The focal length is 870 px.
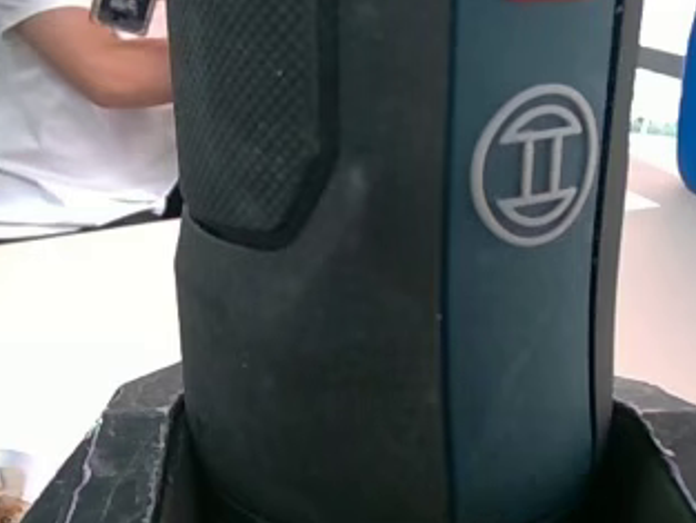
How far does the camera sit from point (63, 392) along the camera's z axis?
43.9 cm

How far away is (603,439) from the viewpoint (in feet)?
0.241

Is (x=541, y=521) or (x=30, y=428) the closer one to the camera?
(x=541, y=521)

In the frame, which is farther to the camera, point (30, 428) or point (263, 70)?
point (30, 428)

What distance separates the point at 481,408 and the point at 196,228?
0.025 metres

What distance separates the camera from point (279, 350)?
6.4cm

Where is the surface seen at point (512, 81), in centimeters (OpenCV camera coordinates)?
(1.1, -1.2, 5.8)

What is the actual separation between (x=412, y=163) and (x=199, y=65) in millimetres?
17

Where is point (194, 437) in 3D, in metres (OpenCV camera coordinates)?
(-0.013, 0.015, 0.074)

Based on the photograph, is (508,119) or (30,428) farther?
(30,428)

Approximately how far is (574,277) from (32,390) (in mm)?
422

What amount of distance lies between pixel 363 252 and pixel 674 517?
3.1 centimetres

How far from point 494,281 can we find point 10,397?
1.378ft

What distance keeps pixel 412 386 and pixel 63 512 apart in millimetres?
27

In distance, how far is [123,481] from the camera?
0.213ft

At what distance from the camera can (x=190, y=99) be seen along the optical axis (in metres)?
0.064

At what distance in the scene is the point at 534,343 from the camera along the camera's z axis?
0.064m

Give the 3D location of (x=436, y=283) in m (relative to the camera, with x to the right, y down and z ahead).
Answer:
(0.006, 0.002, 0.060)

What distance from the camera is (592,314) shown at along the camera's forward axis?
0.066 metres

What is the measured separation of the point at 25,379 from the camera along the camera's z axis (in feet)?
1.475

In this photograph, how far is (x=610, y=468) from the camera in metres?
0.076
